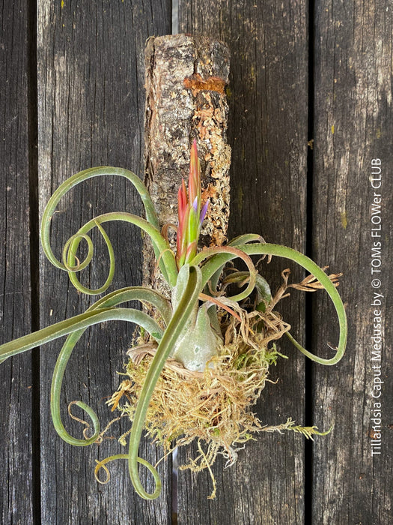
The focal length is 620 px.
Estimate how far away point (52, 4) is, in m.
0.55
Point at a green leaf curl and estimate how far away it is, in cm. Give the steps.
Position in the image: (157, 368)
Opposite edges: (137, 492), (193, 267)
Size in pixels = sqrt((193 - 137)^2 + (492 - 267)^2) = 232 px
True size ≈ 14.0 cm
Depth = focal length * true size / size in pixels = 620 * 14.0 / 232 = 37.4 cm
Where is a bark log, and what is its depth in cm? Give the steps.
Position in the image: (175, 131)
Opposite edges: (166, 291), (189, 37)
Size in pixels = sqrt((189 - 166)^2 + (291 - 37)^2) = 255 px
True size ≈ 19.4 cm
Depth = focal length * true size / size in pixels = 620 * 19.4 / 255 = 47.2 cm
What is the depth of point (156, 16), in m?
0.55
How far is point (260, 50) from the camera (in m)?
0.54
